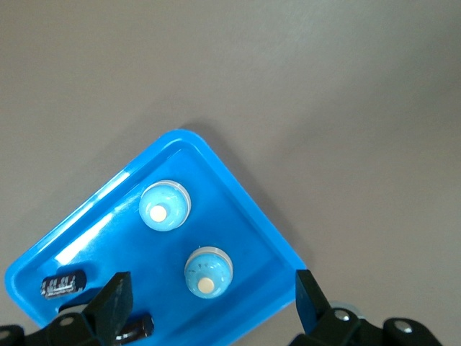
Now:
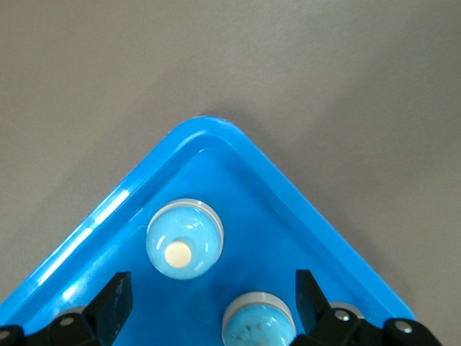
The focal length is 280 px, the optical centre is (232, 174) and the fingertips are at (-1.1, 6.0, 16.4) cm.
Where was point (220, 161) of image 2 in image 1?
[192, 158]
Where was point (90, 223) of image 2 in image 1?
[101, 193]
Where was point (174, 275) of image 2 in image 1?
[155, 227]
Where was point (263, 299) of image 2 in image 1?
[214, 251]
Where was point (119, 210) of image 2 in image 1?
[122, 185]
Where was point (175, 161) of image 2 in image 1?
[162, 155]
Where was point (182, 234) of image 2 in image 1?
[163, 202]
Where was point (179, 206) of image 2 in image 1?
[163, 184]
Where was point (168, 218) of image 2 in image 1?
[155, 191]
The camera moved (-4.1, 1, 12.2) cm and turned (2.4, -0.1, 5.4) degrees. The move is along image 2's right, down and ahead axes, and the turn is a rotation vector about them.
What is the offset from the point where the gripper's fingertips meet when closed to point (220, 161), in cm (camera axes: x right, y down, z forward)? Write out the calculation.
Match in image 1: (192, 158)
Lens distortion: small
Without the rotation = (192, 158) rotated by (-2.4, 0.1, -5.4) degrees = (192, 174)
Disparity in x = 192 − 220 = -28 px
Pixels from centre = 192 − 232 = -40 px
Depth = (focal length × move right − pixels from centre × move ahead) ÷ disparity = (280 × (-4.1) − (-40) × 12.2) ÷ (-28) = (-1148 − (-488)) ÷ (-28) = -660 ÷ (-28) = 23.6 cm
Right of the camera = (x − centre x) × depth ÷ focal length = (220 − 232) × 23.6 ÷ 280 = -1.0 cm
Down from the camera = (y − centre y) × depth ÷ focal length = (161 − 174) × 23.6 ÷ 280 = -1.1 cm
Offset = (right, down, depth) − fingertips = (-1.0, -1.1, 23.6) − (-1.1, 6.0, 16.4) = (0.1, -7.1, 7.2) cm
Would the fingertips close on that exact spot? no
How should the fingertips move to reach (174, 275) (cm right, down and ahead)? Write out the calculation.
Match in image 1: (155, 227)
Lens distortion: small
Without the rotation = (155, 227) rotated by (-2.4, 0.1, -5.4) degrees = (161, 246)
Disparity in y = 246 − 275 = -29 px
Pixels from centre = 246 − 174 = 72 px
Depth = (focal length × move down − pixels from centre × move ahead) ÷ disparity = (280 × 1 − 72 × 12.2) ÷ (-29) = (280 − 878.4) ÷ (-29) = -598.4 ÷ (-29) = 20.6 cm
Right of the camera = (x − centre x) × depth ÷ focal length = (174 − 232) × 20.6 ÷ 280 = -4.3 cm
Down from the camera = (y − centre y) × depth ÷ focal length = (275 − 174) × 20.6 ÷ 280 = 7.4 cm
Offset = (right, down, depth) − fingertips = (-4.3, 7.4, 20.6) − (-1.1, 6.0, 16.4) = (-3.2, 1.4, 4.2) cm
Would the fingertips close on that exact spot? no
